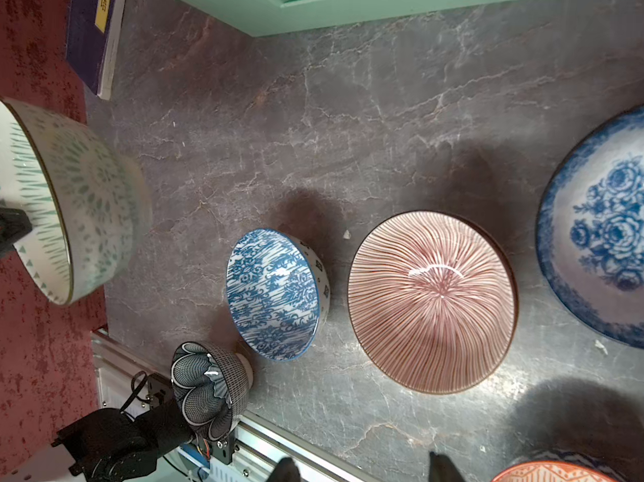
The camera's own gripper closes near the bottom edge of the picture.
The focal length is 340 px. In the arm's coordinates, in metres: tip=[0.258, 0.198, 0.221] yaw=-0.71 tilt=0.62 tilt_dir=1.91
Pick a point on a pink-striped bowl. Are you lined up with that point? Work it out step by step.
Pink-striped bowl: at (431, 282)
Going straight down, the gripper lands at: (489, 327)
Gap right in the image ≈ -0.049 m
Gap up in the image ≈ 0.021 m
Image right, in the arm's axes = (cos(yaw), sin(yaw)) = (cos(-0.71), sin(-0.71)) = (0.758, -0.652)
Image up, in the arm's axes = (-sin(yaw), cos(yaw)) = (0.652, 0.758)
Move = gap right × image right + gap up × image up = -0.049 × (0.758, -0.652) + 0.021 × (0.652, 0.758) = (-0.023, 0.048) m
New position = tip + move = (0.258, 0.198) + (-0.023, 0.048) = (0.235, 0.246) m
Distance to move = √((-0.023)² + 0.048²) = 0.053 m
Lined up (within 0.02 m)? 0.053 ≥ 0.02, so no
